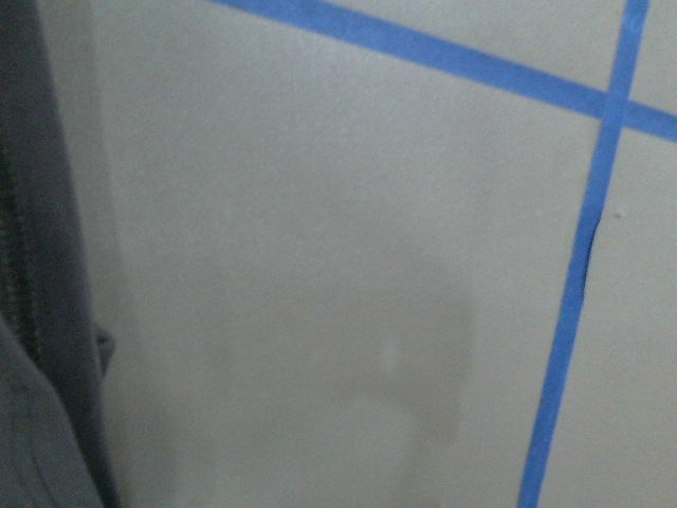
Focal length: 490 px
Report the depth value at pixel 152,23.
About 147 mm
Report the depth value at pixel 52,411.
About 146 mm
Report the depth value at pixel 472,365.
About 189 mm
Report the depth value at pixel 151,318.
About 157 mm
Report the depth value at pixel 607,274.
About 201 mm
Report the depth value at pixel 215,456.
About 167 mm
